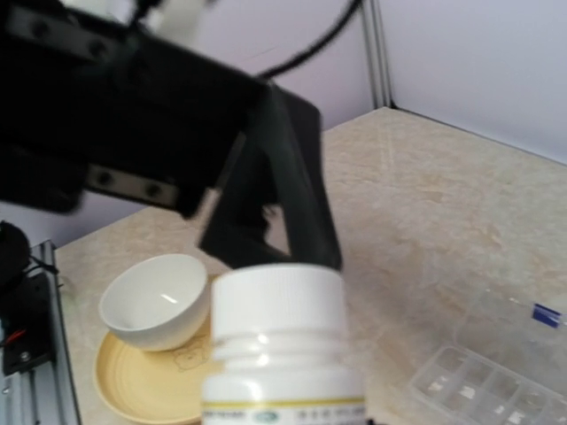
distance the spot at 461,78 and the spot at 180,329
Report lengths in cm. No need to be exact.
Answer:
From the spot at 461,78 to the spot at 180,329 it is 65 centimetres.
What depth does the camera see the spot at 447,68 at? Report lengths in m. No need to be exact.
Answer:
The estimated depth of the spot at 447,68 from the camera is 0.78 metres.
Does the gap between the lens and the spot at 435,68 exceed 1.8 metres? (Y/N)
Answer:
N
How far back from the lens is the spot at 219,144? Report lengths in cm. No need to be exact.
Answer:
Relative to the camera, the spot at 219,144 sits at a depth of 17 centimetres.
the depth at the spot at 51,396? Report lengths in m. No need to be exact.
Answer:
The spot at 51,396 sits 0.44 metres from the camera.
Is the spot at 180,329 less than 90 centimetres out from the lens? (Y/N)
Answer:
Y
